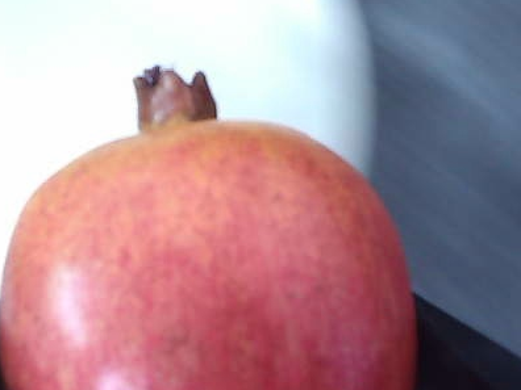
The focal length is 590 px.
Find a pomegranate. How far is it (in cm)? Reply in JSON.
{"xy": [208, 303], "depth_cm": 8.3}
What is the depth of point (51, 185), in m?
0.103
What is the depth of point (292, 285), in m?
0.086
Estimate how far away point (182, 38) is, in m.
0.218
